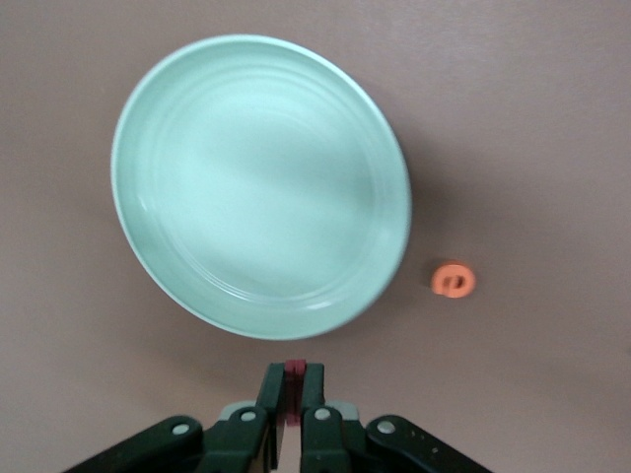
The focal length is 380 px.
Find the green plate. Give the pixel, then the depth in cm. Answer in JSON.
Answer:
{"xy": [261, 187], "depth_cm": 26.1}

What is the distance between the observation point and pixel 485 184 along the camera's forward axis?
23.4 cm

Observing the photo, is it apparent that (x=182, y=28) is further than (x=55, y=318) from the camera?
No

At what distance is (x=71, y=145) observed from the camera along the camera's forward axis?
11.03 inches

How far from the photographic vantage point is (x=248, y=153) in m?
0.254

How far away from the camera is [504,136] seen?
22.3 centimetres

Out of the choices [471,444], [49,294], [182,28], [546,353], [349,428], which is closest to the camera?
[349,428]

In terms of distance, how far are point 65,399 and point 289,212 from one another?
327 mm

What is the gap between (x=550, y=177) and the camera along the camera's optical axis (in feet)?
0.741

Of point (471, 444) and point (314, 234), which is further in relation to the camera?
point (471, 444)

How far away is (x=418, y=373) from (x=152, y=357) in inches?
9.16

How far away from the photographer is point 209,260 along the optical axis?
288 mm

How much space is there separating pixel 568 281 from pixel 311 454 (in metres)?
0.227

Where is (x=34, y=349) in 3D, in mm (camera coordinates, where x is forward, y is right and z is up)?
(370, -278, -106)

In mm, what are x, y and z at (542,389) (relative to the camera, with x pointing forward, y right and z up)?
(278, 165, -110)

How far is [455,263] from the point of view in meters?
0.255

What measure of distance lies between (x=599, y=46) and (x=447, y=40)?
7.7 centimetres

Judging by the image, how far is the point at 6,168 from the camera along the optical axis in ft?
0.979
